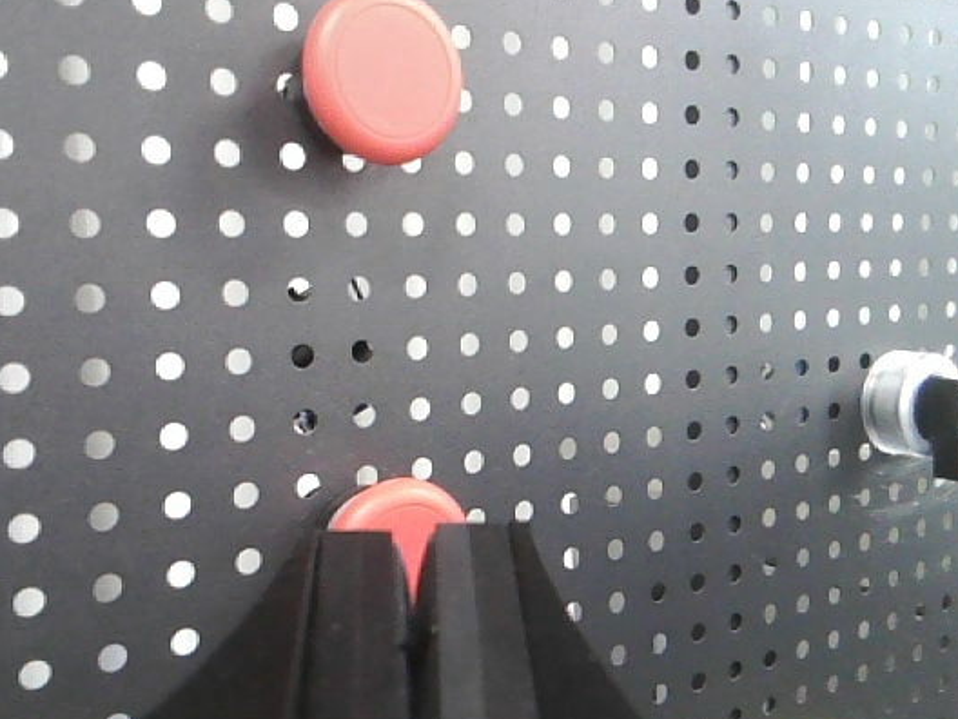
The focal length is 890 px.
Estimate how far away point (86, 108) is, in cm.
18.6
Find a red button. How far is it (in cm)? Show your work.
Position in the image: (381, 60)
Edge pixels: (303, 74), (461, 74)
Size in pixels = 461 - 303 = 158 px
Actual size ≈ 3.4 cm
Distance from the camera = focal length × actual size / size in pixels = 890 × 3.4 / 158 = 19.2 cm
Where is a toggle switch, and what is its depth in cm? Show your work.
Position in the image: (917, 396)
Edge pixels: (916, 455), (920, 353)
Size in pixels = √((920 - 916)² + (455 - 353)²) = 102 px
Actual size ≈ 3.4 cm
Distance from the camera = focal length × actual size / size in pixels = 890 × 3.4 / 102 = 29.7 cm
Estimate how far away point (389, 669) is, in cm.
8.8
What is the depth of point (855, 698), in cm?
31.1
